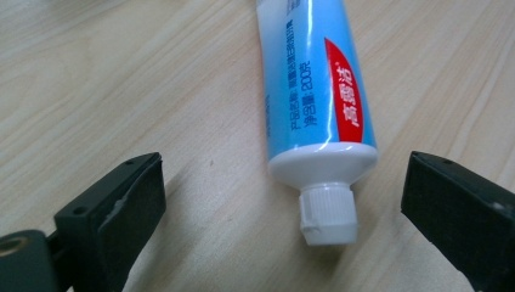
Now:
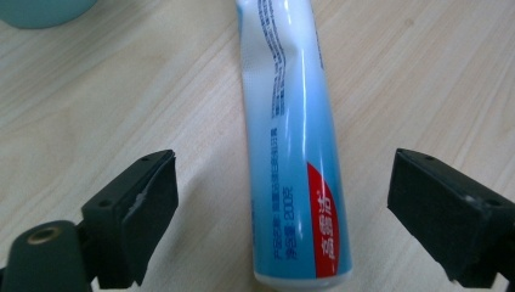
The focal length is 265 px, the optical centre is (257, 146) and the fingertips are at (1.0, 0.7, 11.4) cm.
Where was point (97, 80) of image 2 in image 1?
[119, 16]
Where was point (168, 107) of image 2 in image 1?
[184, 39]
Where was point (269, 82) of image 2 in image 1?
out of view
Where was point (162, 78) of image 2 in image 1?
[180, 16]
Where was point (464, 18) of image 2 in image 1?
out of view
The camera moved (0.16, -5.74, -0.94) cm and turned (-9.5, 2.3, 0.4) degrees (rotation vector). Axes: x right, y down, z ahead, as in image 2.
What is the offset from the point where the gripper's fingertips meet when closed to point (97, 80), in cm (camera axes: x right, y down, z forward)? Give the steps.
In image 1: (119, 16)
Lens distortion: small
Corrected for the turn = (119, 16) rotated by (9.5, -2.3, -0.4) degrees = (88, -47)
Shift in y = -47 - 80 = -127 px
Pixels from centre = -47 - 146 = -193 px
Depth = (focal length * move down - pixels from centre * move ahead) / shift = (265 * (-5.74) - (-193) * (-0.94)) / (-127) = (-1521.1 - 181.42) / (-127) = -1702.52 / (-127) = 13.4 cm
Right of the camera = (x - centre x) * depth / focal length = (97 - 257) * 13.4 / 265 = -8.1 cm
Down from the camera = (y - centre y) * depth / focal length = (80 - 146) * 13.4 / 265 = -3.3 cm
From the fingertips = (right, down, depth) - fingertips = (-8.1, -3.3, 13.4) - (1.0, 0.7, 11.4) = (-9.1, -4.0, 2.0) cm
Would the fingertips close on that exact spot? no
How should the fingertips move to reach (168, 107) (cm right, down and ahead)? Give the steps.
In image 1: (184, 39)
Lens distortion: small
Corrected for the turn = (184, 39) rotated by (9.5, -2.3, -0.4) degrees = (164, -18)
Shift in y = -18 - 107 = -125 px
Pixels from centre = -18 - 146 = -164 px
Depth = (focal length * move down - pixels from centre * move ahead) / shift = (265 * (-5.74) - (-164) * (-0.94)) / (-125) = (-1521.1 - 154.16) / (-125) = -1675.26 / (-125) = 13.4 cm
Right of the camera = (x - centre x) * depth / focal length = (168 - 257) * 13.4 / 265 = -4.5 cm
Down from the camera = (y - centre y) * depth / focal length = (107 - 146) * 13.4 / 265 = -2.0 cm
From the fingertips = (right, down, depth) - fingertips = (-4.5, -2.0, 13.4) - (1.0, 0.7, 11.4) = (-5.5, -2.7, 2.0) cm
Would the fingertips close on that exact spot? no
